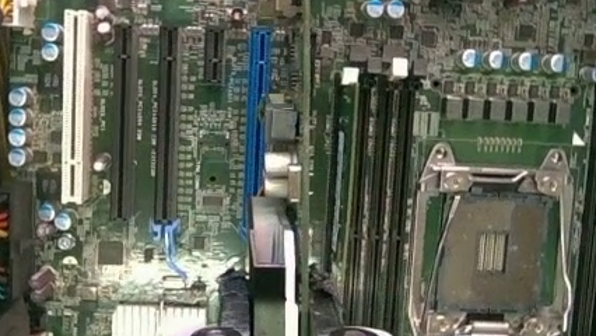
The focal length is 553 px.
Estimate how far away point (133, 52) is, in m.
0.252
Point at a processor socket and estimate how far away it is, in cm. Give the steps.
Pixel: (497, 251)
Edge pixels: (489, 332), (492, 167)
Apparent span = √((492 - 489)² + (332 - 167)²) = 165 px
Real span ≈ 8.0 cm
Depth = focal length · real span / apparent span = 553 · 8.0 / 165 = 26.8 cm
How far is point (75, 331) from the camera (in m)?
0.264
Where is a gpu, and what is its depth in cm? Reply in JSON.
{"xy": [273, 263], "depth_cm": 13.2}
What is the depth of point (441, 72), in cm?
25.6
